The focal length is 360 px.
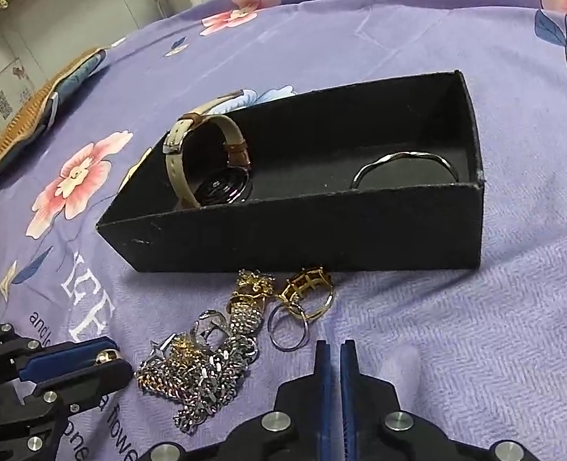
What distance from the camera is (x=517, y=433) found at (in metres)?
0.075

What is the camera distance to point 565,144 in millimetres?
139

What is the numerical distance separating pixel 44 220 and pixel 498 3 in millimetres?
538

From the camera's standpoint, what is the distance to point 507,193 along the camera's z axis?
0.457 ft

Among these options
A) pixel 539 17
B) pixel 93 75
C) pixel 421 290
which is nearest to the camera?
pixel 421 290

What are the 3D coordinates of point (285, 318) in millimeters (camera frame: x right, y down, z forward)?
(0, 36, 146)

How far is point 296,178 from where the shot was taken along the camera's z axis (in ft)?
0.684

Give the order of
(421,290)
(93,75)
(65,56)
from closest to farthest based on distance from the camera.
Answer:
(421,290) → (93,75) → (65,56)

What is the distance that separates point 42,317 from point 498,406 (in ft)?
0.991

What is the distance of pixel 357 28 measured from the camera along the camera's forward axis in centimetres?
35.9

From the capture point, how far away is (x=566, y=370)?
79mm

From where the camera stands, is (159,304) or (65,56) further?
(65,56)

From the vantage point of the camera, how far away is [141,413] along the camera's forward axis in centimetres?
14.5

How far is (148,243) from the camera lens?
181 millimetres

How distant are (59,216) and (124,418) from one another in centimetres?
25.0

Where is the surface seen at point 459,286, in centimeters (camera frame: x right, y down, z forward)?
(6.4, 2.0, 11.9)

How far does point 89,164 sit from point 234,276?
0.303 metres

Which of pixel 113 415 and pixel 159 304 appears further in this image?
pixel 159 304

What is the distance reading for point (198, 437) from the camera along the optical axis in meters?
0.124

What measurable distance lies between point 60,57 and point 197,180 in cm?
191.4

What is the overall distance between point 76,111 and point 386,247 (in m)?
0.667

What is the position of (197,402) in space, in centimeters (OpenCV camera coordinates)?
(-3.8, 7.0, 13.5)

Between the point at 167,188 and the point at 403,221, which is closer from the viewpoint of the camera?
the point at 403,221
